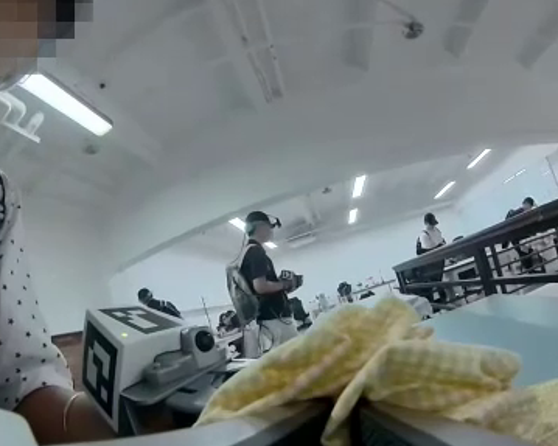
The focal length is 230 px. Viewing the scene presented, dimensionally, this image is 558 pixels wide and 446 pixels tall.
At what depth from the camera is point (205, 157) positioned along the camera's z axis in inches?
122.69

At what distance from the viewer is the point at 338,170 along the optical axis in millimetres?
2727

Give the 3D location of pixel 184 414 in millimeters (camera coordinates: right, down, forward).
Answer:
(-66, 110, 115)

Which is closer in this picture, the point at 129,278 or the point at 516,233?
the point at 516,233

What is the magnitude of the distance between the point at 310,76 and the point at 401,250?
4034 millimetres

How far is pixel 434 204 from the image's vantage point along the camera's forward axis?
15.859 feet

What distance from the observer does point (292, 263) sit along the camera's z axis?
17.911 feet

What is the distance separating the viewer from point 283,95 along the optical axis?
3.021 meters

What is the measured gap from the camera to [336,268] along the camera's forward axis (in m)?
5.211

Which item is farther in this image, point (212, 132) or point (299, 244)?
point (299, 244)

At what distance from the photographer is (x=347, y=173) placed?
106.08 inches

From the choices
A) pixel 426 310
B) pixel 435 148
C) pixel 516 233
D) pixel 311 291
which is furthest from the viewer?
pixel 311 291

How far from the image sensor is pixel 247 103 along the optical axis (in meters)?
3.133

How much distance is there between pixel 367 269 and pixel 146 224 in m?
4.329

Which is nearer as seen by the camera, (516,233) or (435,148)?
(516,233)

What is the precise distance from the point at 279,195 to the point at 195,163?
1.201m

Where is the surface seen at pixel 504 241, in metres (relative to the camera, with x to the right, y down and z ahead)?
(0.862, 0.020, 0.657)

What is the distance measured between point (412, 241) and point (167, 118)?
5.166 meters

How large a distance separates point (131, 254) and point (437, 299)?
4.087 m

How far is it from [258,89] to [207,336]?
3.104 meters

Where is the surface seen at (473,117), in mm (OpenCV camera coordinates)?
(2492, -1648, 2540)

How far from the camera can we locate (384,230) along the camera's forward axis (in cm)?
512.4

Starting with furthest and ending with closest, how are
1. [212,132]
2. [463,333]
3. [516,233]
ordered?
1. [212,132]
2. [516,233]
3. [463,333]
